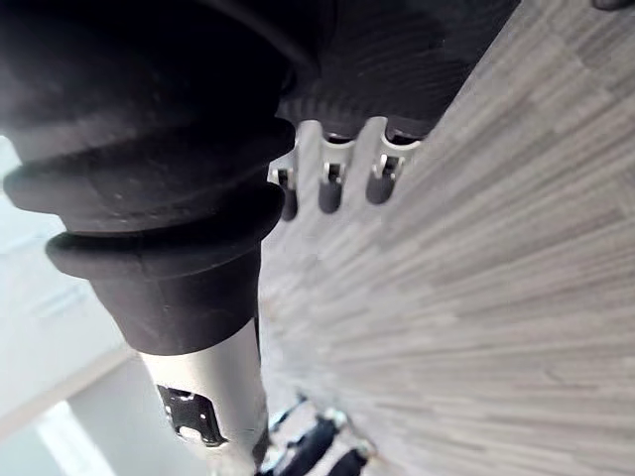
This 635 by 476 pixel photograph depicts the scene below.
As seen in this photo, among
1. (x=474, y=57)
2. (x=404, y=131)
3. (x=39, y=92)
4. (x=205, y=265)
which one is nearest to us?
(x=39, y=92)

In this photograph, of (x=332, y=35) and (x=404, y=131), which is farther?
(x=404, y=131)

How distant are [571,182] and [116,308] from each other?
70.0cm

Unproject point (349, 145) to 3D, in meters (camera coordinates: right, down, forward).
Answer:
(0.021, -0.056, 0.157)

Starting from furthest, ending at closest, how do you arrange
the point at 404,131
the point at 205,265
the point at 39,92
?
1. the point at 404,131
2. the point at 205,265
3. the point at 39,92

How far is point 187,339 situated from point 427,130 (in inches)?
4.49

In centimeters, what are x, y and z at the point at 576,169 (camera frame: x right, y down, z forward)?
(46.0, -14.5, 51.8)

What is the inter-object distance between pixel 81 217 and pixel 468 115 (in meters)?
0.709

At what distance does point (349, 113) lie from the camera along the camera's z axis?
10.5 cm

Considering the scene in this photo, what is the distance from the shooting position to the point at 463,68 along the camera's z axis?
8.6 centimetres

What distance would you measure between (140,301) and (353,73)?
79mm

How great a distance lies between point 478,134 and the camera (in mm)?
604

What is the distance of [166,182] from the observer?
1.87 inches

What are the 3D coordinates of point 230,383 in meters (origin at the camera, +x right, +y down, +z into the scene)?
(-0.021, 0.034, 0.079)

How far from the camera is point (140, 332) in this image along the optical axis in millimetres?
67

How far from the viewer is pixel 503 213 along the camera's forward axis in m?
0.644

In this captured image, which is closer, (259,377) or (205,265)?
(205,265)

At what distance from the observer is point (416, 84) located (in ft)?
0.298

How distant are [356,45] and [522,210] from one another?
684 millimetres

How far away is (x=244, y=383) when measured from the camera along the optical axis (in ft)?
0.269

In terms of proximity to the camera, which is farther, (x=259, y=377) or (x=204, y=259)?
(x=259, y=377)

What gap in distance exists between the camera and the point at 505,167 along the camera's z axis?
59.7 cm

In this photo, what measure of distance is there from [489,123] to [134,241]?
0.695 m
